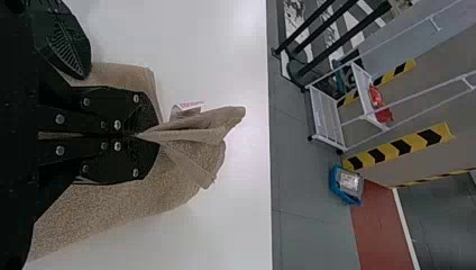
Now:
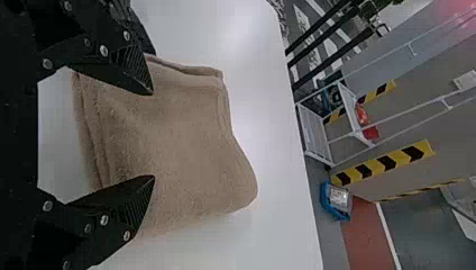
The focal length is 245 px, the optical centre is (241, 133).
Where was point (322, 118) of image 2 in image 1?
[336, 101]
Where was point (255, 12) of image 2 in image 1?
out of view
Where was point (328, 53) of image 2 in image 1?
[347, 27]
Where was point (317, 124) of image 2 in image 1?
[329, 107]
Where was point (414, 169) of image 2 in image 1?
[431, 154]
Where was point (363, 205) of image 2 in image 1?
[377, 190]
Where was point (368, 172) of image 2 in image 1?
[381, 157]
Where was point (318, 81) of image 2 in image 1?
[333, 61]
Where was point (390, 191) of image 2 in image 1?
[406, 177]
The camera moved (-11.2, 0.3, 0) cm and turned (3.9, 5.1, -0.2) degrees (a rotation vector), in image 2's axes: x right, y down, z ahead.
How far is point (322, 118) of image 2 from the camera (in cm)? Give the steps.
In image 1: (336, 101)
Lens distortion: small
Corrected for the turn = (336, 101) rotated by (-3.9, -5.1, 0.2) degrees = (311, 119)
Disparity in x = 311 − 322 = -11 px
Pixels from centre = 311 − 241 = 70 px
Depth = (focal length × move right − pixels from centre × move ahead) ÷ disparity = (245 × (-11.2) − 70 × 0) ÷ (-11) = (-2744 − 0) ÷ (-11) = -2744 ÷ (-11) = 249.5 cm
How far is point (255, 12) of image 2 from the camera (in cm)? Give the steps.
In image 1: out of view, so can't triangulate
Estimated depth ≈ 67.3 cm
